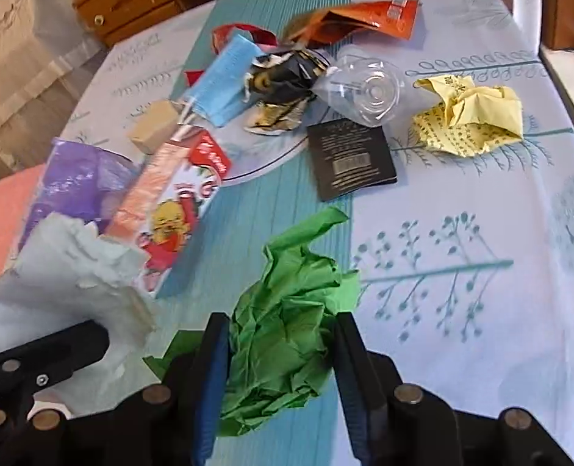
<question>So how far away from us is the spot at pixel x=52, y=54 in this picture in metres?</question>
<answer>approx. 0.992m</answer>
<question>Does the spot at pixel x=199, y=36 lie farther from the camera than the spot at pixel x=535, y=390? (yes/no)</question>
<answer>yes</answer>
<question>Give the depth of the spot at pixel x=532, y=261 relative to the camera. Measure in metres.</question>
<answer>approx. 0.192m</answer>
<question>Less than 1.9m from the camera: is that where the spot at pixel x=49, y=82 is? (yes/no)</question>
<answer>yes</answer>
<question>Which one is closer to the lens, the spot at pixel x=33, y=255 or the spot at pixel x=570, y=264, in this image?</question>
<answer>the spot at pixel x=33, y=255</answer>
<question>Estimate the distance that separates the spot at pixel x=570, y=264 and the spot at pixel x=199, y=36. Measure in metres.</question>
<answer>approx. 0.523m</answer>
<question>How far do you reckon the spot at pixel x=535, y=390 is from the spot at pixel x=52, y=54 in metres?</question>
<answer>approx. 1.438m</answer>
